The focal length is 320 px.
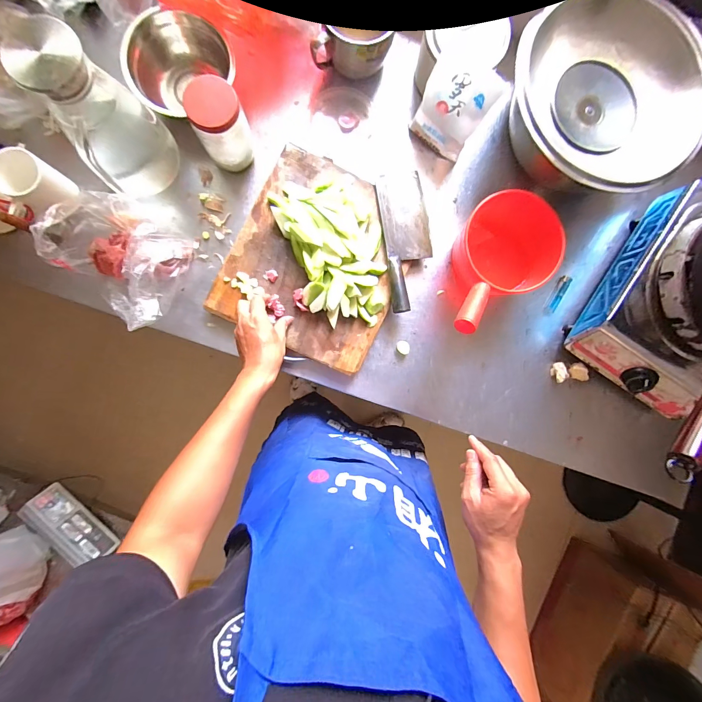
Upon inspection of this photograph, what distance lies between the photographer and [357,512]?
360 millimetres

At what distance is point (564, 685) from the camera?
128.3cm

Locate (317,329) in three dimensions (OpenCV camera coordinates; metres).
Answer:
(-0.064, -0.041, 0.613)

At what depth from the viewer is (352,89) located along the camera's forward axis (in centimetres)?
63.0

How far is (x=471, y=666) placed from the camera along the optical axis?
0.787 ft

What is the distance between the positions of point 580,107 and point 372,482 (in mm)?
725

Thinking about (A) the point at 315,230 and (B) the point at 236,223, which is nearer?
(A) the point at 315,230

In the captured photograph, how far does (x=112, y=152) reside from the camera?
1.641ft

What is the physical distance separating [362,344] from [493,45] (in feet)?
1.834

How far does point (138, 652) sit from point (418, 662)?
0.174 meters

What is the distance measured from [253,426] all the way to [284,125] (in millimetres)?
990

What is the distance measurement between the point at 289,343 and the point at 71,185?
1.548 feet

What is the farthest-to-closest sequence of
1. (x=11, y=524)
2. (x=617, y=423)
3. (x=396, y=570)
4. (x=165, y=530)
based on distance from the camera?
(x=11, y=524) → (x=617, y=423) → (x=165, y=530) → (x=396, y=570)

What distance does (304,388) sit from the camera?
134.7 centimetres

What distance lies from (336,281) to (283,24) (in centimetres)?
48.9

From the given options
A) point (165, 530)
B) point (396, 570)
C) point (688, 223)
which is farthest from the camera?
point (688, 223)

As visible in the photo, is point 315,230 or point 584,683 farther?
point 584,683

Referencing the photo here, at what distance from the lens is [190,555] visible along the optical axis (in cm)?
37.2

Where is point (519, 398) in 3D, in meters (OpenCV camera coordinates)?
(0.348, 0.098, 0.669)

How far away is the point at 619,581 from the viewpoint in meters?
1.246

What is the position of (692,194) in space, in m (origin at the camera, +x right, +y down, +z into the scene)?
(0.594, -0.273, 0.563)

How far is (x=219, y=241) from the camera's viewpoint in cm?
62.6

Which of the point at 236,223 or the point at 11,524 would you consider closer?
the point at 236,223
